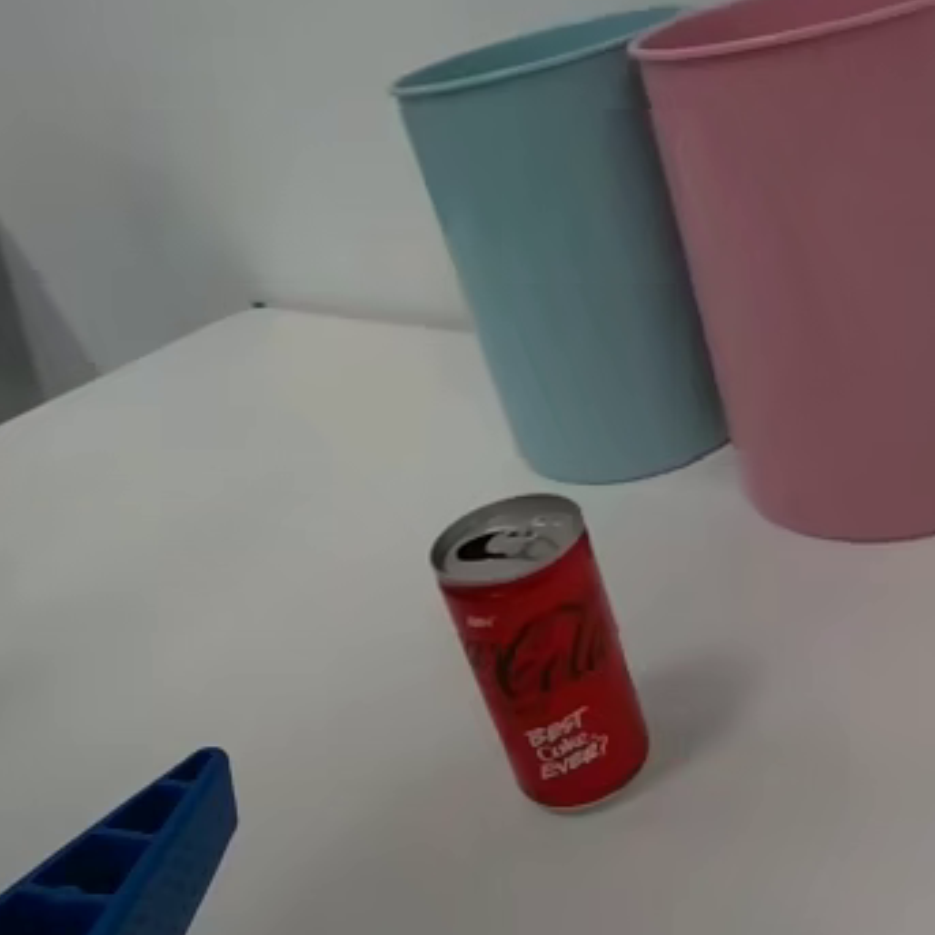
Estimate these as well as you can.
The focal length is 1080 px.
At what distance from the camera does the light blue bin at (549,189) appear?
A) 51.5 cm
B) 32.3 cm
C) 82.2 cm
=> A) 51.5 cm
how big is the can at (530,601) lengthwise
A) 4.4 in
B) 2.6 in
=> A) 4.4 in
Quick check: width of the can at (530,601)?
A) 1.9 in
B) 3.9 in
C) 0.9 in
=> A) 1.9 in
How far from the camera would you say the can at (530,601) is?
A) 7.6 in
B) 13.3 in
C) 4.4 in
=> B) 13.3 in
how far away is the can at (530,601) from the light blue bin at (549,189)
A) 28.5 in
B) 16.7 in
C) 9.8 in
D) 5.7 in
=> C) 9.8 in
